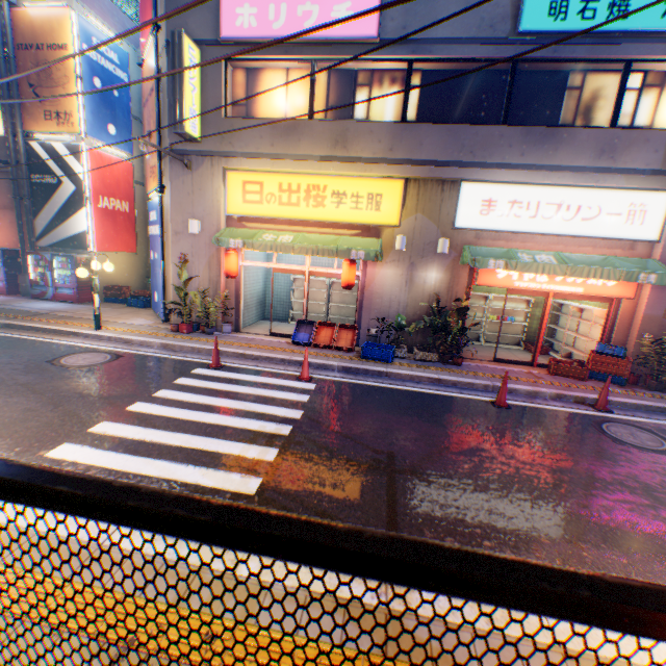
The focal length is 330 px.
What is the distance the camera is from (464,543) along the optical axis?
3869 mm

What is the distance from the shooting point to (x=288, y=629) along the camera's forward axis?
2.65 metres

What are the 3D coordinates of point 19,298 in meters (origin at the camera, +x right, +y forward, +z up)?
(-13.92, 14.77, 1.55)

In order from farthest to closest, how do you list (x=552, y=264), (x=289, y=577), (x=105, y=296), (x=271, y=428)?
1. (x=105, y=296)
2. (x=552, y=264)
3. (x=271, y=428)
4. (x=289, y=577)

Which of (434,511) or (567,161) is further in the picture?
(567,161)

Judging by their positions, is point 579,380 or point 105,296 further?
point 105,296

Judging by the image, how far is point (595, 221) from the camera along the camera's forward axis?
30.6 ft

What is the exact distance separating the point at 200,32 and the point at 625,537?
48.6 feet

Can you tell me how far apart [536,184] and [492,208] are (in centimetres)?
126

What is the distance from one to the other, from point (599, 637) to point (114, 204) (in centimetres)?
1979

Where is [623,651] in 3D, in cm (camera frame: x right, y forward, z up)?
(234, 268, -257)

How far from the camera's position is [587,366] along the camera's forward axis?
9672mm

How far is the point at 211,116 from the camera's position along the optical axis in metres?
10.2

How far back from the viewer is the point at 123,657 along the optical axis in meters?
2.38

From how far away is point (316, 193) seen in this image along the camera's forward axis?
10.3m

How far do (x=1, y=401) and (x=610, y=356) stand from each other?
1456 cm

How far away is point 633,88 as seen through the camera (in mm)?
8984

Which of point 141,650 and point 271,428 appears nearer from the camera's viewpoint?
point 141,650

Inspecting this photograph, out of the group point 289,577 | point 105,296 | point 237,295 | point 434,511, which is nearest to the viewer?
point 289,577

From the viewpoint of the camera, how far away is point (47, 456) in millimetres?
4781

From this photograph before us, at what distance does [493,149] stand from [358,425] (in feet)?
27.7

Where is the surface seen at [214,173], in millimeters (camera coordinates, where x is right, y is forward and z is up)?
(-3755, 10586, 5078)

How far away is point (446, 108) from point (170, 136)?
8565 millimetres
